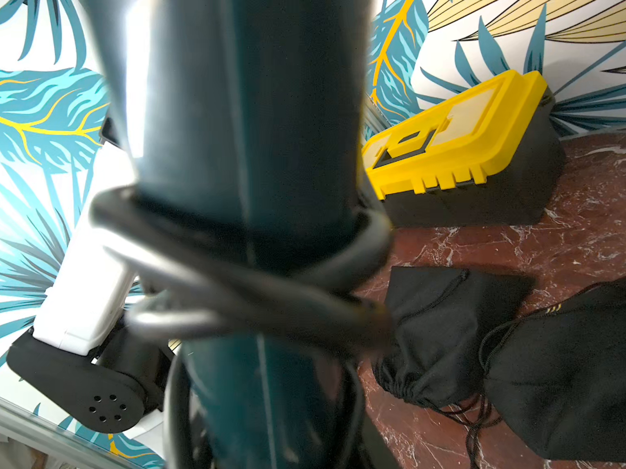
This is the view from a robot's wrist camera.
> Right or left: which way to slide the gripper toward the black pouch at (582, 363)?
Right
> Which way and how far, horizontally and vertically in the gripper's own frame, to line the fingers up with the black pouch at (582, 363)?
272 mm right; 116 mm down
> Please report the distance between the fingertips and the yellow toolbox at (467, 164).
438 mm
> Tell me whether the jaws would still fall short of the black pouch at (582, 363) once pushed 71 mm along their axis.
Yes
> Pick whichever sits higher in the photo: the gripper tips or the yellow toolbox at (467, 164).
The yellow toolbox at (467, 164)
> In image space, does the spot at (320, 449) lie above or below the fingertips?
Below
